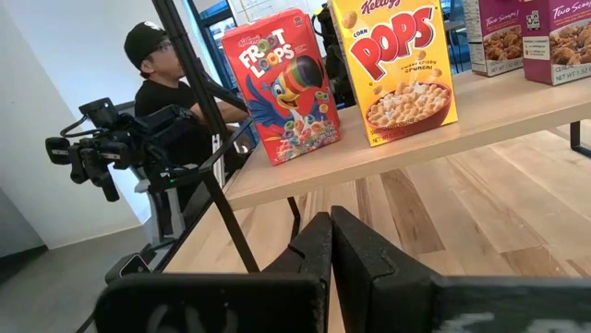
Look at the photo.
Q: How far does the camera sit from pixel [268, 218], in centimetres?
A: 51.7 cm
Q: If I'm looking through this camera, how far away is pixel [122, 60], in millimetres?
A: 2721 mm
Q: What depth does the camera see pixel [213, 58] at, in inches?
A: 140.0 in
